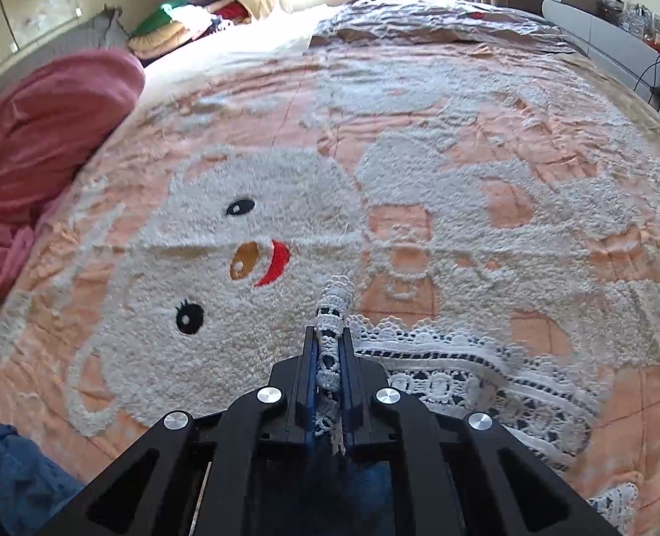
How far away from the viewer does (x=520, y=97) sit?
0.287 metres

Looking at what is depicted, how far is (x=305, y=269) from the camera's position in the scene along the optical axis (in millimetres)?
204

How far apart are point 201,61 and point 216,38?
60.8 centimetres

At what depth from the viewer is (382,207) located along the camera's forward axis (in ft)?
0.732

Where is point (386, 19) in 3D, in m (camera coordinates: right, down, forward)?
(0.159, -0.689, 0.610)

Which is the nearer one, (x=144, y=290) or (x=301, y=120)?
(x=144, y=290)

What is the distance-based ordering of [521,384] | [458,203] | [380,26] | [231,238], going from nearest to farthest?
1. [521,384]
2. [458,203]
3. [231,238]
4. [380,26]

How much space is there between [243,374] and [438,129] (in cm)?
28.4

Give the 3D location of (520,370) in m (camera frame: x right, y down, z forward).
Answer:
(0.103, 0.056, 0.132)

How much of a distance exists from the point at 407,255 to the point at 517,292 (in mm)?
77

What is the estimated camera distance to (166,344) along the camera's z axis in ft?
0.631

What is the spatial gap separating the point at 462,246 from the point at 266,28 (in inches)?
50.51

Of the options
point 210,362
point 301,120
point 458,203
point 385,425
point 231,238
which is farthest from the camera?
point 301,120

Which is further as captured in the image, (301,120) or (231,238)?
(301,120)

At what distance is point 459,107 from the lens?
0.960ft

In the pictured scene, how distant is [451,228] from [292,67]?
477 mm

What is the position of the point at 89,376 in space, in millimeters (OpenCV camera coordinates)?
(-211, 97, 188)

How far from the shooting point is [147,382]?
6.98 inches

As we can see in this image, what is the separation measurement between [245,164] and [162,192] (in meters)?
0.114

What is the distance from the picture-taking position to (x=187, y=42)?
4.396 feet

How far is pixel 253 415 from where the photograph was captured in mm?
70

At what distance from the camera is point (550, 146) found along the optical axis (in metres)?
0.224

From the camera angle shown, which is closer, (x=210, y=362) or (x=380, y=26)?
(x=210, y=362)
